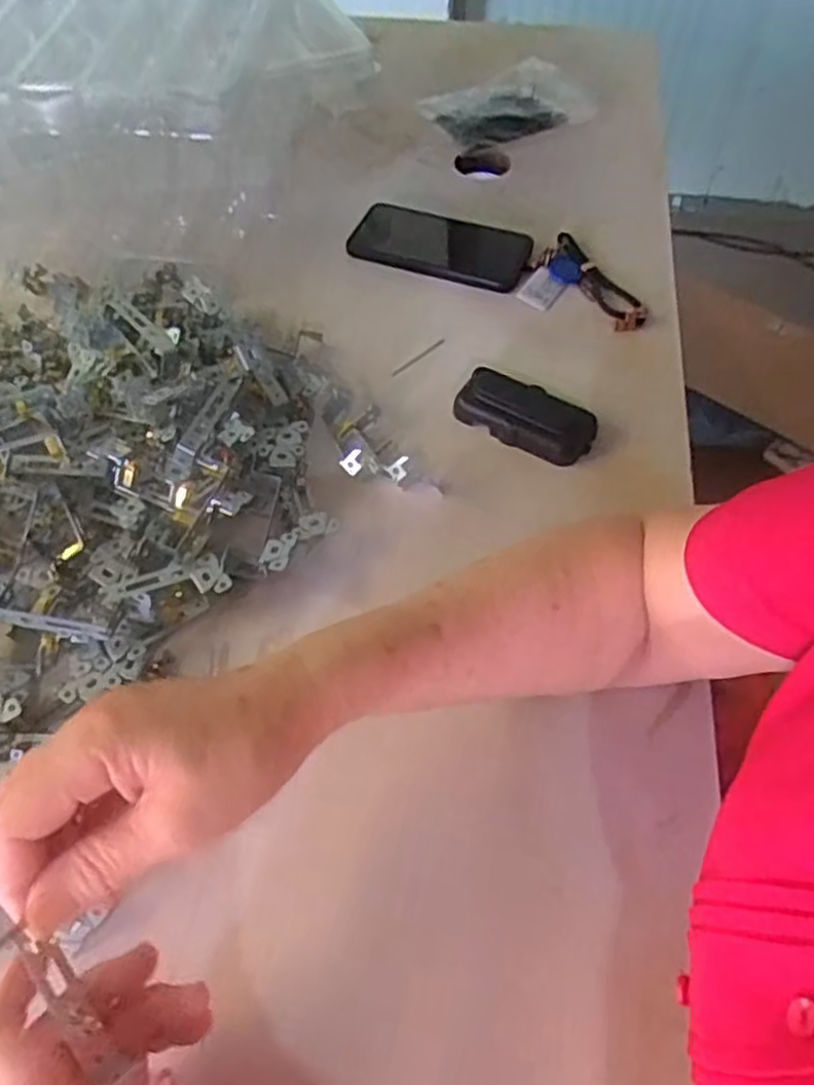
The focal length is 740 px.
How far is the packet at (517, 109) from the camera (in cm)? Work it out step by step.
Endpoints: (433, 125), (576, 84)
Physical size ≈ 16.9 cm
Size in pixels = √((576 − 433)² + (125 − 84)²) = 149 px
Depth = focal length × physical size / size in pixels = 740 × 16.9 / 149 = 83.9 cm
